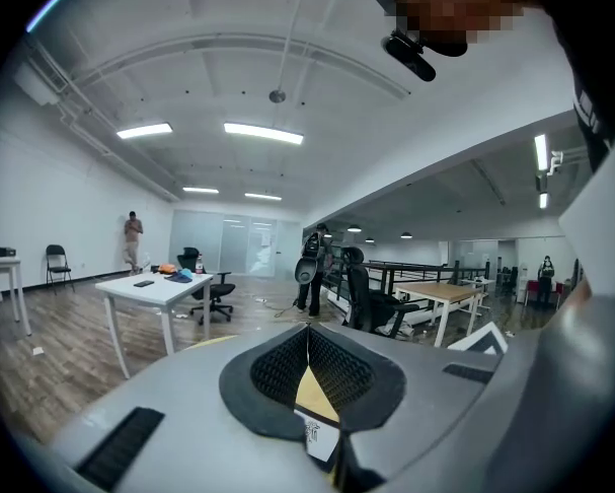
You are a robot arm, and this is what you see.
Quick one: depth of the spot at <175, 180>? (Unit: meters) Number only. 4.382
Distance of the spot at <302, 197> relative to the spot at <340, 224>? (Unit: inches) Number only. 84.5
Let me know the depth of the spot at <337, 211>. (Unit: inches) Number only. 143.4
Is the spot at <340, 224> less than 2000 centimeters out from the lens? yes
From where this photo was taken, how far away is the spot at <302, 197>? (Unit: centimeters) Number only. 653.0
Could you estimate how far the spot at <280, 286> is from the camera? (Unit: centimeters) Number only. 470.9
